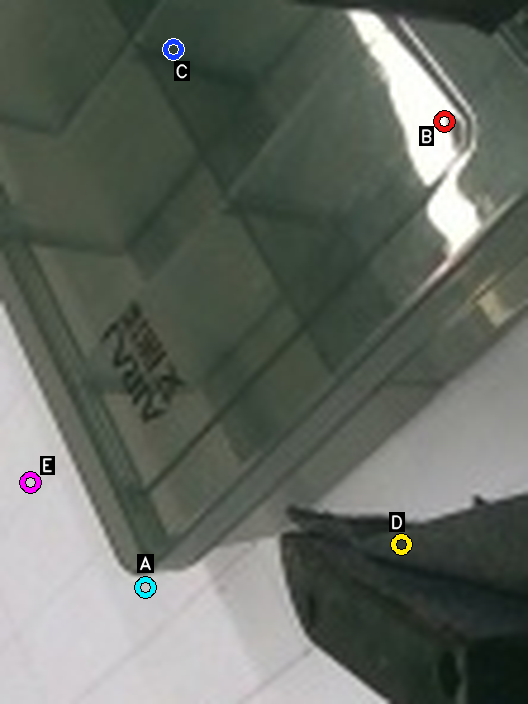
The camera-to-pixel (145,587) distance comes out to 11.2 inches.
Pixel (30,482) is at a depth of 12.7 inches.
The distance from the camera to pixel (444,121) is 6.7 inches.
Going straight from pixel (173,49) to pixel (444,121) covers 3.5 inches.
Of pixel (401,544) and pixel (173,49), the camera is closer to pixel (401,544).
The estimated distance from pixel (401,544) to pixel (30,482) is 9.7 inches.
